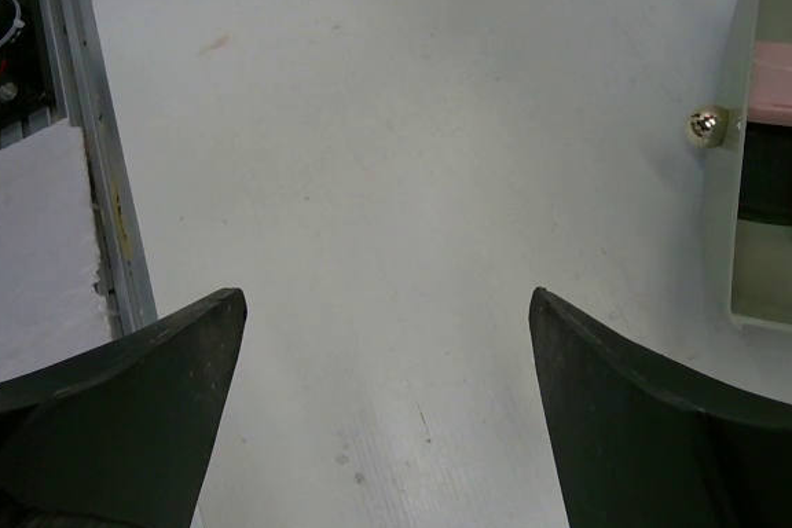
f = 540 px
Operator: Given the gripper's current pointing direction, how far ahead of the fingertips is the small shiny round knob seen at column 706, row 125? [m]
Robot: 0.143 m.
Operator: is the small shiny round knob seen at column 706, row 125 more right than the gripper fingers
Robot: Yep.
